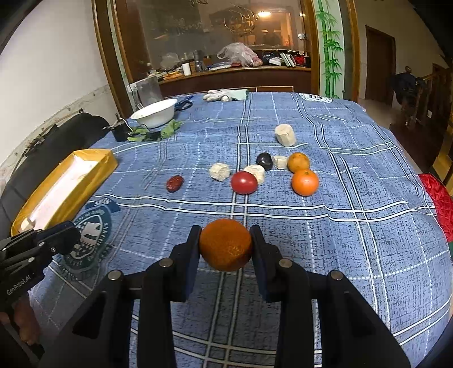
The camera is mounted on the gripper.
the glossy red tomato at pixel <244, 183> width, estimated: 32 mm
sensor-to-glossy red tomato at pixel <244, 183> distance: 206 mm
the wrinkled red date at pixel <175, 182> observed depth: 243 mm
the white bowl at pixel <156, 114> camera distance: 414 mm
